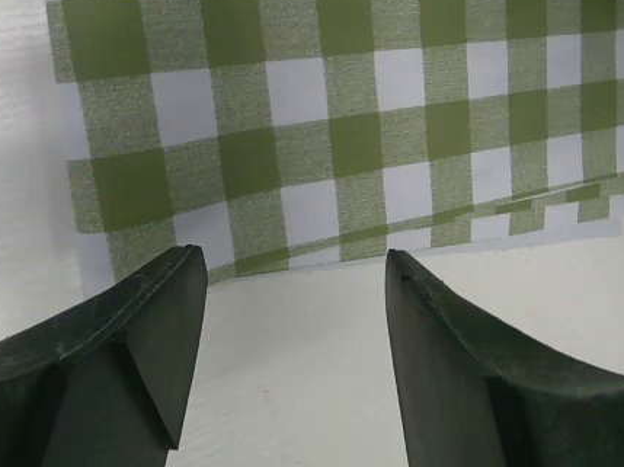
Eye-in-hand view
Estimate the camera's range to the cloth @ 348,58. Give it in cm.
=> around 22.7 centimetres
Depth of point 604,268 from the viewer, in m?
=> around 0.317 metres
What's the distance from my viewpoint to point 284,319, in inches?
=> around 9.6 inches
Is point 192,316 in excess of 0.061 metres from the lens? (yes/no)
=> yes
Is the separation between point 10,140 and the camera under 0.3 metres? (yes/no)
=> yes
